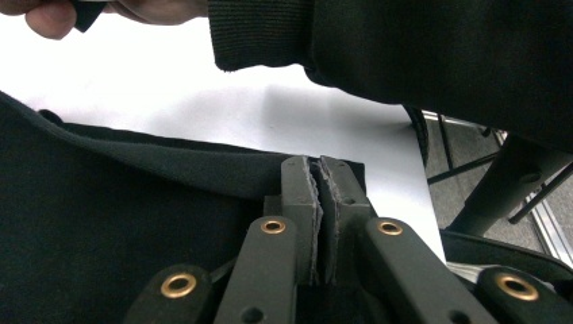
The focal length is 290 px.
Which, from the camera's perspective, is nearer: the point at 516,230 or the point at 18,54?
the point at 18,54

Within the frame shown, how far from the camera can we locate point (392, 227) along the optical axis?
0.074m

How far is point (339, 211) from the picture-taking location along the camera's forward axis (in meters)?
0.080

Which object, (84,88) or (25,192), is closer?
(25,192)

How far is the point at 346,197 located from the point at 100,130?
0.639 feet

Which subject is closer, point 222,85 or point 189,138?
point 189,138

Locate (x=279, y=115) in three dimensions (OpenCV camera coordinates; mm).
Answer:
(-6, -38, 240)

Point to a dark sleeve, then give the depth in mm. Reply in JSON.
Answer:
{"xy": [419, 54], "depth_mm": 142}

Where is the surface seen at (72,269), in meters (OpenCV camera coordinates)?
(-0.110, 0.055, 0.150)

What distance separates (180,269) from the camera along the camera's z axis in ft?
0.194

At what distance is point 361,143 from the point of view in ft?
0.765

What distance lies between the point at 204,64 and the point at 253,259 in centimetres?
24.3

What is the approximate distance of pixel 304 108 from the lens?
24.9cm

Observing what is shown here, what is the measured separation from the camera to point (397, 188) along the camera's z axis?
21.2cm

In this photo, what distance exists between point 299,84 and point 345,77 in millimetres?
115

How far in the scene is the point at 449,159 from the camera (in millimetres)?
1029

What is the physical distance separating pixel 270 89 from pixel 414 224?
157mm

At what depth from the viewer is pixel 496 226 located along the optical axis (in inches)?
41.94
